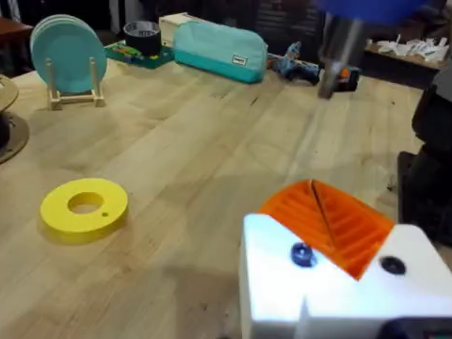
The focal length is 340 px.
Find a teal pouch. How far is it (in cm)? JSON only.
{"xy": [223, 50], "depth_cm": 76.5}
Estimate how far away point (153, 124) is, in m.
0.568
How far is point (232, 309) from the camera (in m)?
0.311
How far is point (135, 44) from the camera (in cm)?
77.8
